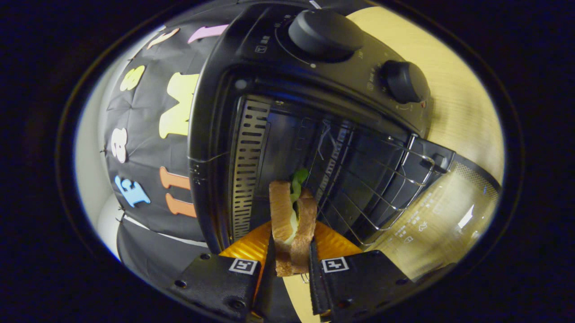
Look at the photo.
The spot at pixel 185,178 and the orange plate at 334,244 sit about 0.69 meters from each other.
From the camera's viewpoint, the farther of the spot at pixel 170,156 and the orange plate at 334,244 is the spot at pixel 170,156.
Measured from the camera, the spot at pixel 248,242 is 0.09 meters away.
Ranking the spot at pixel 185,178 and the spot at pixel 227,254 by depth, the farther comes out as the spot at pixel 185,178.
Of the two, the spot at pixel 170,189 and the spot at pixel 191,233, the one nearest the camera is the spot at pixel 170,189.
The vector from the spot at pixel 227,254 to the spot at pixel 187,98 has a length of 0.65 meters.
